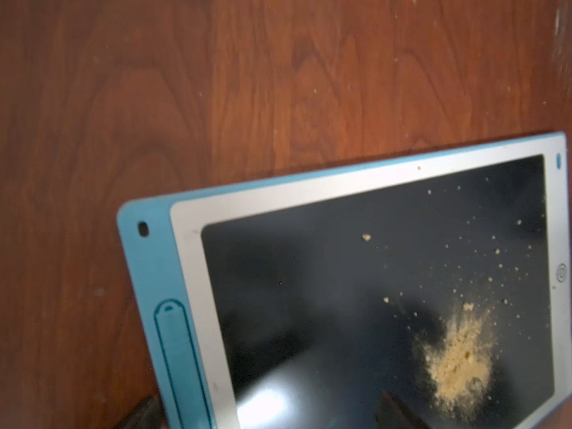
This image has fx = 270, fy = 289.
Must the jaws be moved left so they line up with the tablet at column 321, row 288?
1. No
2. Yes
1
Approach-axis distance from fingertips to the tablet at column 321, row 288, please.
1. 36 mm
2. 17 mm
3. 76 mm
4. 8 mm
1
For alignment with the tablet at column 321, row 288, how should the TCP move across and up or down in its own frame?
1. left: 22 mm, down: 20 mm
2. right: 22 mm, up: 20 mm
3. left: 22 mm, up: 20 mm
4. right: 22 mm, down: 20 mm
2
